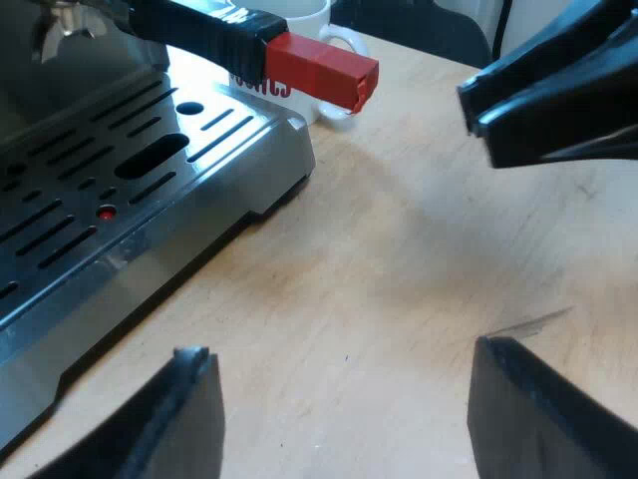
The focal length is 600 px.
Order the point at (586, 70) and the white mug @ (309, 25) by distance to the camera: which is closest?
the point at (586, 70)
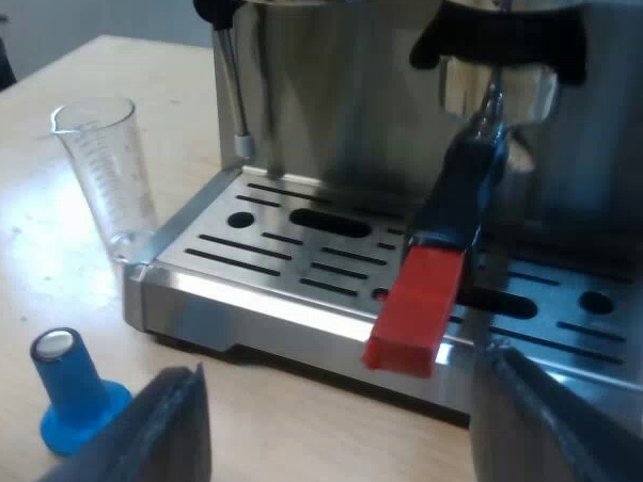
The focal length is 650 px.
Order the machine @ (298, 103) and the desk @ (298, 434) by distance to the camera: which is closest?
the desk
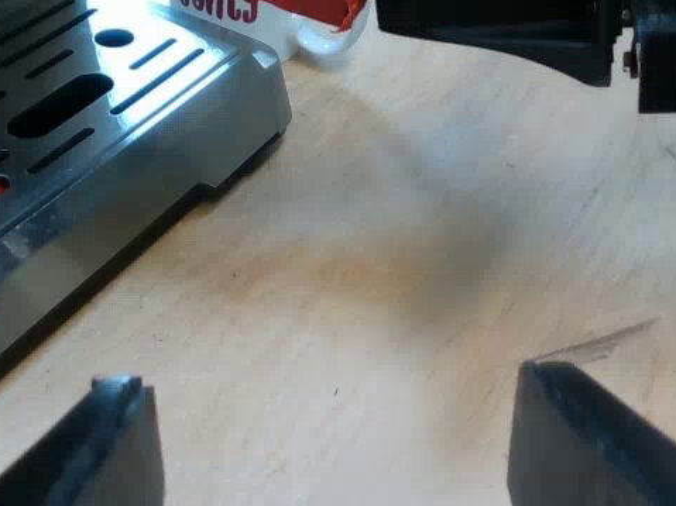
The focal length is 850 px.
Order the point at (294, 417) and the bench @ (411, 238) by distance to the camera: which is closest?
the point at (294, 417)
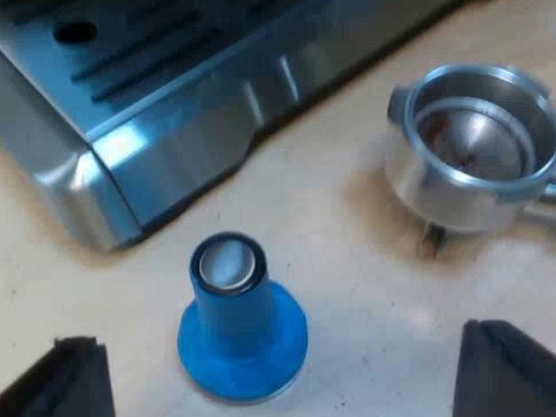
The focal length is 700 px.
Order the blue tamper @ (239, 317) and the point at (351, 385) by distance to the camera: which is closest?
the blue tamper @ (239, 317)
